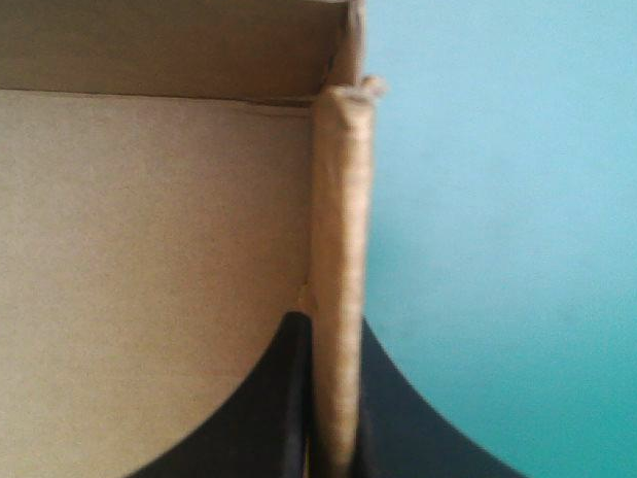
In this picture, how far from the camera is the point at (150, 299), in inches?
~6.8 inches

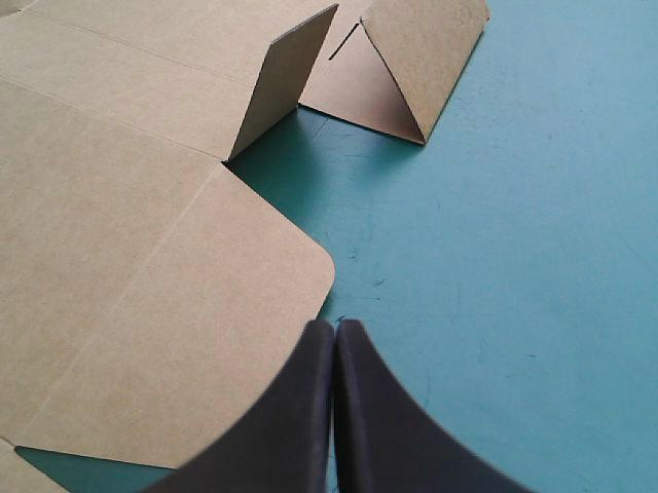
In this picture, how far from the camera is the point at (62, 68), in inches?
~15.9 inches

